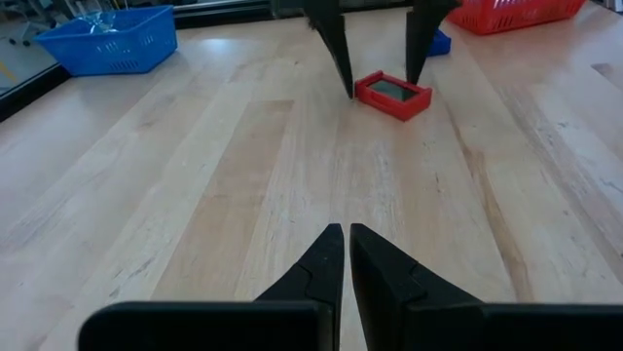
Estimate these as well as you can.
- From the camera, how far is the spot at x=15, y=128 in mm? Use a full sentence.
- From the lens, the spot at x=15, y=128 is about 349 millimetres away.
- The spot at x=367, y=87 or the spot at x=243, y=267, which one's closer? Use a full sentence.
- Depth-wise, of the spot at x=243, y=267 and the spot at x=367, y=87, the nearer is the spot at x=243, y=267.
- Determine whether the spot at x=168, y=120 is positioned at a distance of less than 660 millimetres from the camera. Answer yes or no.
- yes
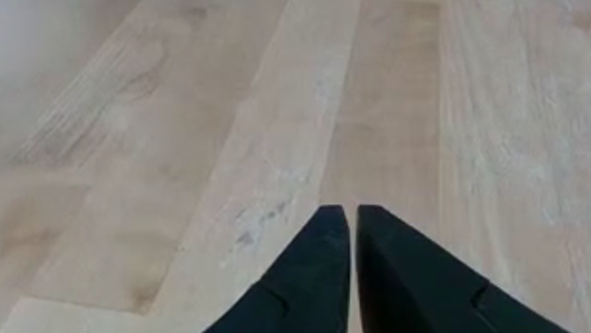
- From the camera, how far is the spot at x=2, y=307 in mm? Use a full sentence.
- From the lens, the spot at x=2, y=307 is about 212 millimetres away.
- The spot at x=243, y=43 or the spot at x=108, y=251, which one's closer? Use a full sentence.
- Depth-wise, of the spot at x=108, y=251 and the spot at x=243, y=43, the nearer is the spot at x=108, y=251.
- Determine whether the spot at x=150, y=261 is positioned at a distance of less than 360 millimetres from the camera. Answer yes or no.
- yes
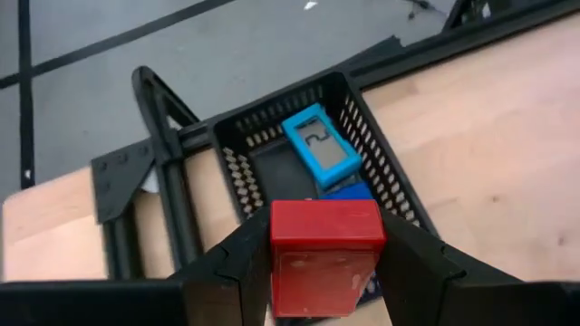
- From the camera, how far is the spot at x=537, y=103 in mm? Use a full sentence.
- From the lens, the spot at x=537, y=103 is about 239 millimetres away.
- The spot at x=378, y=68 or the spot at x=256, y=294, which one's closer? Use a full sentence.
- Depth-wise, of the spot at x=256, y=294 and the spot at x=378, y=68, the nearer is the spot at x=256, y=294.
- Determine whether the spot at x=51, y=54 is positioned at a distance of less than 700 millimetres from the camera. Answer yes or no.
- no
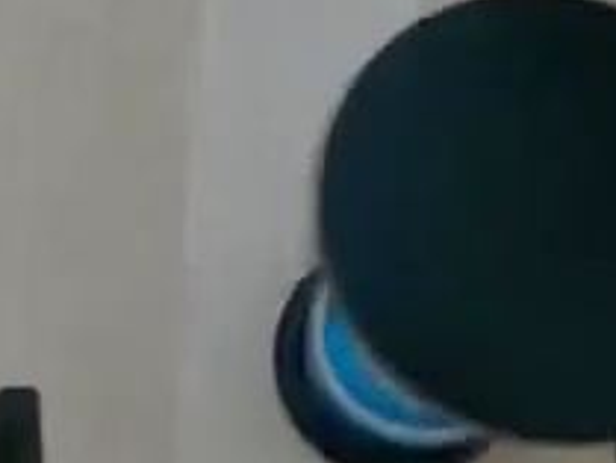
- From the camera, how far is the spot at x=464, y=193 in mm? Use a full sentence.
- From the lens, the spot at x=464, y=193 is about 82 millimetres away.
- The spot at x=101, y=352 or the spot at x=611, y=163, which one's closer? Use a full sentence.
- Depth-wise, of the spot at x=611, y=163 and the spot at x=101, y=352, the nearer is the spot at x=611, y=163.
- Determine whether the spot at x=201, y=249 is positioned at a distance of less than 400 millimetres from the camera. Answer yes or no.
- yes
